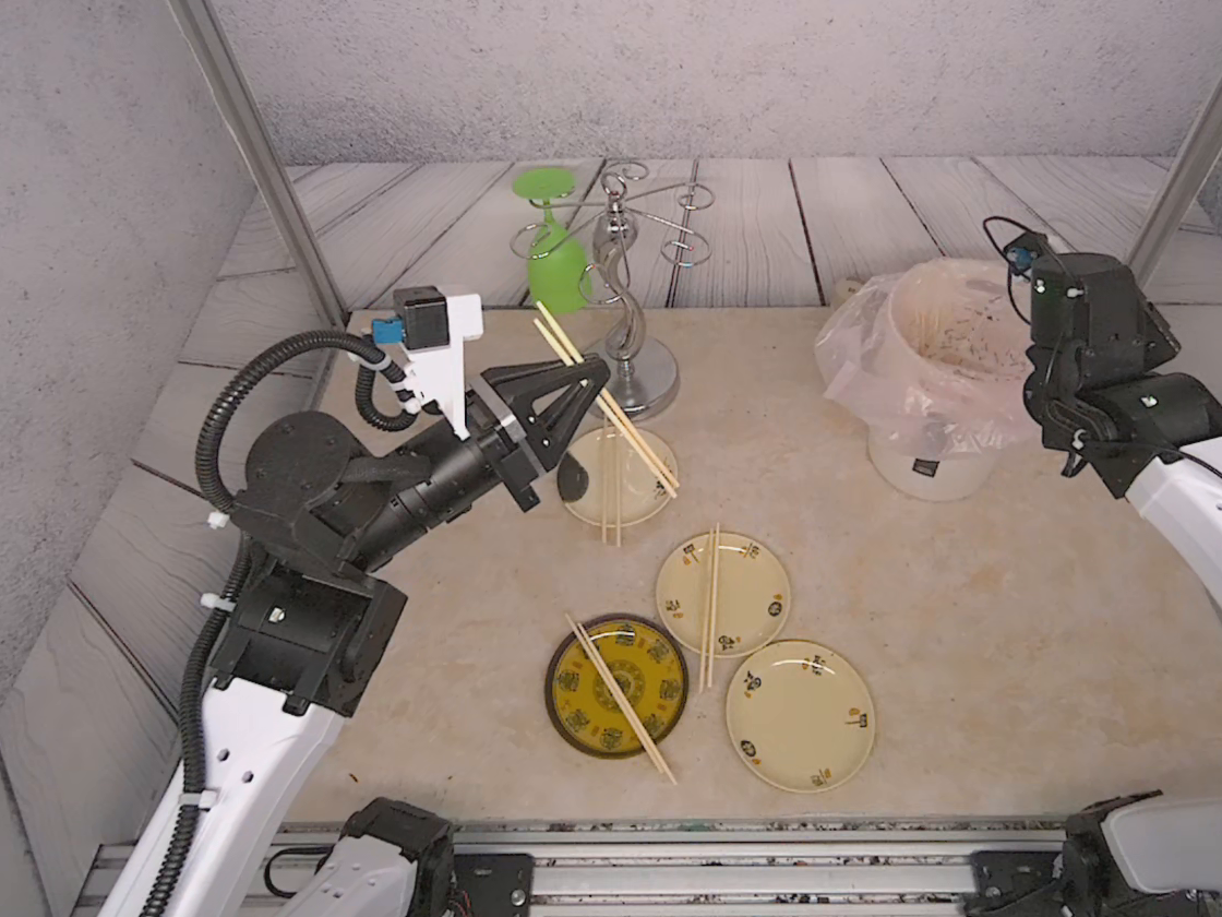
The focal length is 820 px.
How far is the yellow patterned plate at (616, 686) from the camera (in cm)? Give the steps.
Endpoints: (565, 634), (668, 737)
Physical size ≈ 15.2 cm
Apparent size = √((668 − 565)² + (737 − 634)²) = 146 px
Distance = focal length × physical size ÷ apparent size = 820 × 15.2 ÷ 146 = 85.4 cm
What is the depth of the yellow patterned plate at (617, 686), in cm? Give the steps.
Endpoints: (567, 736), (667, 636)
Physical size ≈ 14.4 cm
Apparent size = √((667 − 567)² + (736 − 636)²) = 141 px
Distance = focal length × physical size ÷ apparent size = 820 × 14.4 ÷ 141 = 83.7 cm
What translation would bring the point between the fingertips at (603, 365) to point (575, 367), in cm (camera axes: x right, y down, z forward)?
-1.7, 0.2, -1.7
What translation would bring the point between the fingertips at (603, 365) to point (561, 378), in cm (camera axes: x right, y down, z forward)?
-2.6, 0.9, -2.2
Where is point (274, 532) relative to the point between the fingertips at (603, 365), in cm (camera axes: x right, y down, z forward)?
-15.5, 8.7, -14.4
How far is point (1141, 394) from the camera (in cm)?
53.7
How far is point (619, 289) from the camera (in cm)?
101.9
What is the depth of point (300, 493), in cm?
42.8
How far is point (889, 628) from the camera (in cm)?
91.5
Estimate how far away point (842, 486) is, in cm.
104.2
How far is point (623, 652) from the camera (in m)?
0.897
